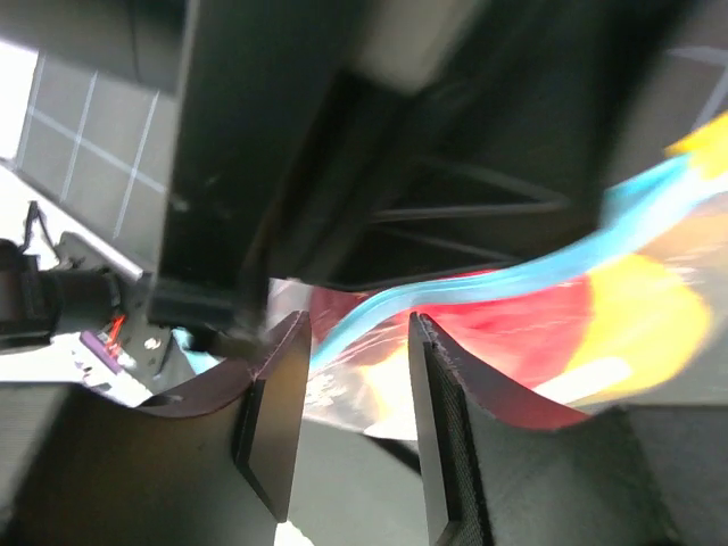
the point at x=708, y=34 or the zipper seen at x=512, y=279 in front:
zipper seen at x=512, y=279
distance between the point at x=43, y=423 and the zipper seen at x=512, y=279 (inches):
4.1
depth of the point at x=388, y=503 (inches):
12.5
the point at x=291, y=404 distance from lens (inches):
4.2
